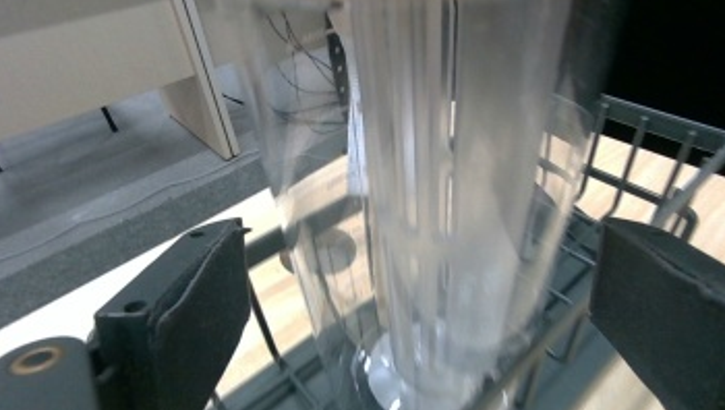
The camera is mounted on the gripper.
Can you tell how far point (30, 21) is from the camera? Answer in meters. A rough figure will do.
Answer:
About 1.15 m.
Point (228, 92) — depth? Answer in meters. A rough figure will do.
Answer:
About 1.94 m.
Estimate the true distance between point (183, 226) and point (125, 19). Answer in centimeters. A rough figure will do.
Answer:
About 60 cm.
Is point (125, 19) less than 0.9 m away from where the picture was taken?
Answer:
No.
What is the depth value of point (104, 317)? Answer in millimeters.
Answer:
About 64 mm.
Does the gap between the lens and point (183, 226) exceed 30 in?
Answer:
Yes.
